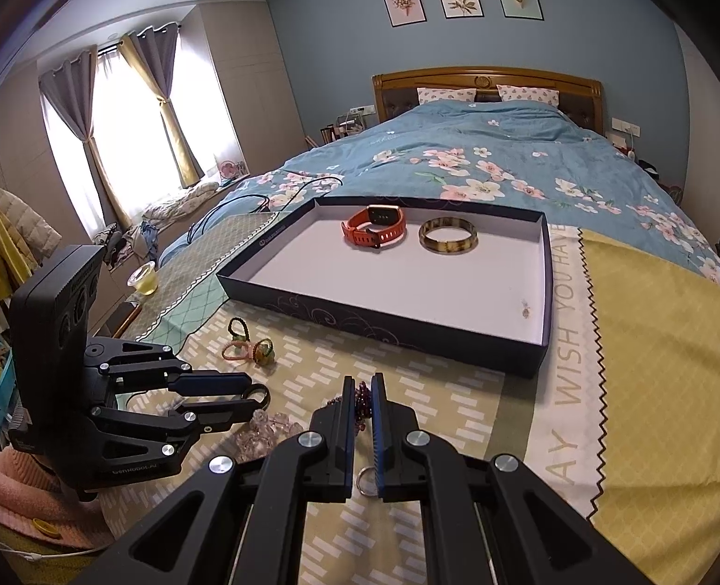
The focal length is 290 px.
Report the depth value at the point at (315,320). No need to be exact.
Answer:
23 cm.
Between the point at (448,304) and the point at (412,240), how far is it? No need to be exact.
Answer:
11 cm.
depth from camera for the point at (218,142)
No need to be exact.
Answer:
219 cm.
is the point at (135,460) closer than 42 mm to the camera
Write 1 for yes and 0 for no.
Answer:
0
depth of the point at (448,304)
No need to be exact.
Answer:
22 cm.
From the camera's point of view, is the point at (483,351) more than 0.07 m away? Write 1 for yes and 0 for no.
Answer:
1
